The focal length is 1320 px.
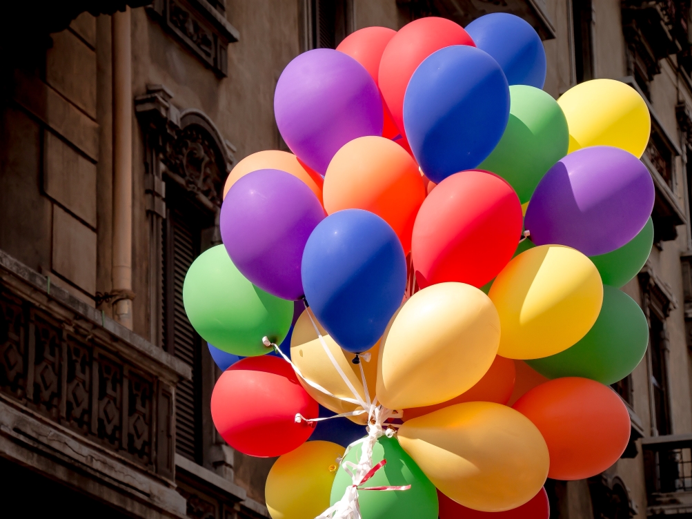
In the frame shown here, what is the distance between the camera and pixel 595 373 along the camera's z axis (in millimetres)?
6539

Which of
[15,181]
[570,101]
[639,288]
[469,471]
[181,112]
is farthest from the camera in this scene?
[639,288]

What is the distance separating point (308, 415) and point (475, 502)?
1.02 metres

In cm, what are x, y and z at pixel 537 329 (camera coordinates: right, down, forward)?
(87, 32, 601)

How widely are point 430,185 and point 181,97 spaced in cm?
453

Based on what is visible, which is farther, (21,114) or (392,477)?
(21,114)

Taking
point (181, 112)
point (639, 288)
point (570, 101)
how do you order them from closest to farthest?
point (570, 101), point (181, 112), point (639, 288)

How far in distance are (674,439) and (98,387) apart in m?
13.3

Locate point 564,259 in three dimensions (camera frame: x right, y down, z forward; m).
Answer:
(1.00, 0.00, 6.04)

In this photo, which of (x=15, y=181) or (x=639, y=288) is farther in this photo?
(x=639, y=288)

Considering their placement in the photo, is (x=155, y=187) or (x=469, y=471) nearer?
(x=469, y=471)

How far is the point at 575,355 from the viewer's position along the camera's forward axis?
6518mm

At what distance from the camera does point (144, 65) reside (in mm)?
10315

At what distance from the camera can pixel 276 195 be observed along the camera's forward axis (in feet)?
20.3

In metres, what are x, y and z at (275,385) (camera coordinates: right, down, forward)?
(-0.34, 0.61, 6.43)

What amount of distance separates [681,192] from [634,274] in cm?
1726

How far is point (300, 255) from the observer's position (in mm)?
6170

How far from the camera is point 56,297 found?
735cm

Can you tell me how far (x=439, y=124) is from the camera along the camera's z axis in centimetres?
623

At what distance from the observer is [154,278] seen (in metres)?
10.00

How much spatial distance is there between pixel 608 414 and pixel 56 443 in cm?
296

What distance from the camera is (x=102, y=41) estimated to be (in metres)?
9.84

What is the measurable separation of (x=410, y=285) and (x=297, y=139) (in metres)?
1.00
